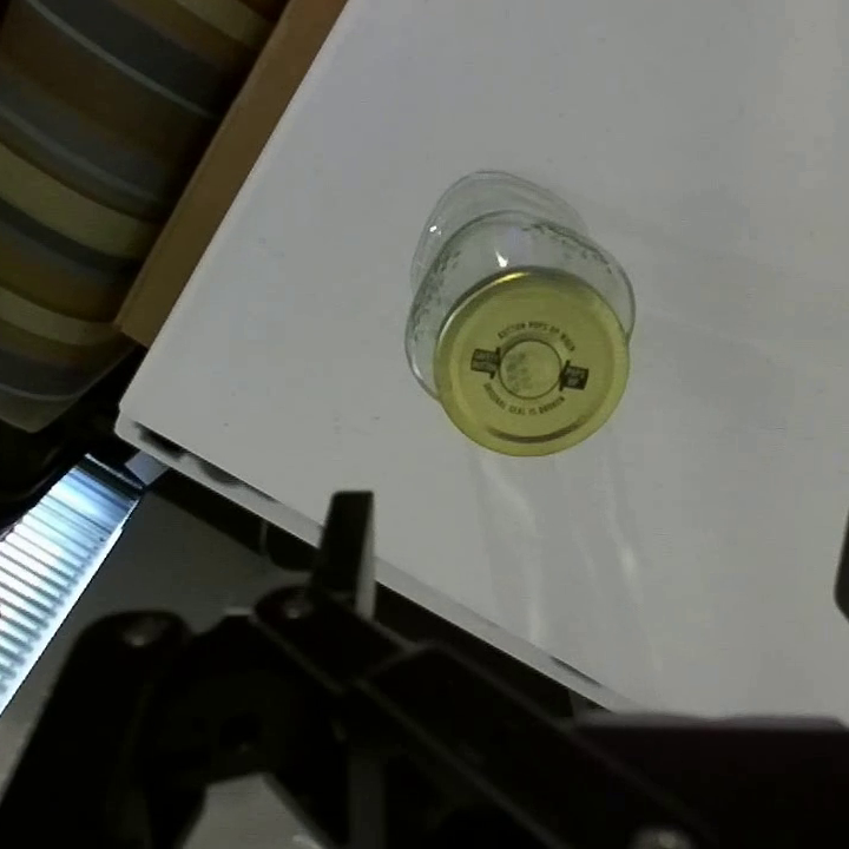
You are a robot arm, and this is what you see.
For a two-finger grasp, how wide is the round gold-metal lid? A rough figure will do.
6 cm
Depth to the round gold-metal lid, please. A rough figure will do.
28 cm
